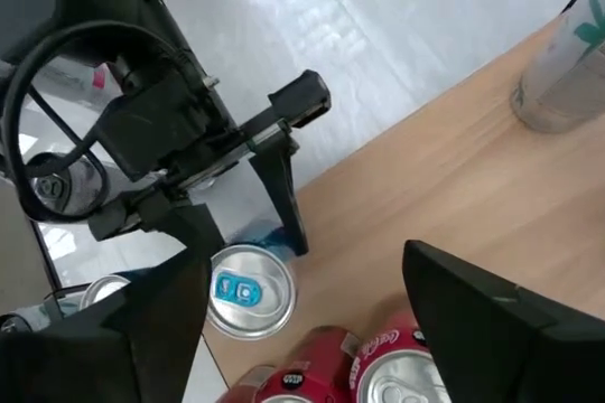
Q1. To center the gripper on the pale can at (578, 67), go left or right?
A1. right

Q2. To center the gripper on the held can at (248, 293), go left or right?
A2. left

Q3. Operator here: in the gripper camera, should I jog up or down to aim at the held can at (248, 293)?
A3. down

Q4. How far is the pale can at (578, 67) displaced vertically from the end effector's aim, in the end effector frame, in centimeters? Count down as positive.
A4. -5.5

